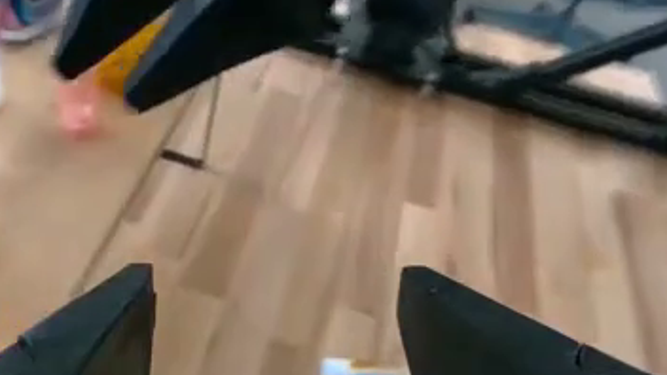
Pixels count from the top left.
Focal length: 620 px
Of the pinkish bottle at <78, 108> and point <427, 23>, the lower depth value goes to point <427, 23>.
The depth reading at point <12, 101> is 37.7 cm.
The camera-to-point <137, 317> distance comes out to 8.6 cm.
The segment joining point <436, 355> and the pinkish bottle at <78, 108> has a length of 32.3 cm.
